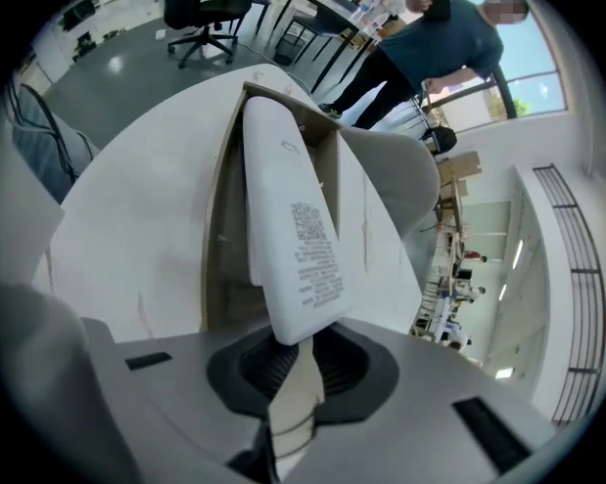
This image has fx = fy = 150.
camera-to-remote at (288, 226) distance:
2.7 in.
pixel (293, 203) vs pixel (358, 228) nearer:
Pixel (293, 203).
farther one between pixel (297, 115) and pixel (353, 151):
Pixel (353, 151).
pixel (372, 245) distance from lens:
8.7 in.
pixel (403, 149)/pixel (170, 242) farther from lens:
Pixel (403, 149).
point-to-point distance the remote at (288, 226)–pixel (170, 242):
4.4 in.
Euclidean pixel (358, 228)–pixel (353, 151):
12.6 in.
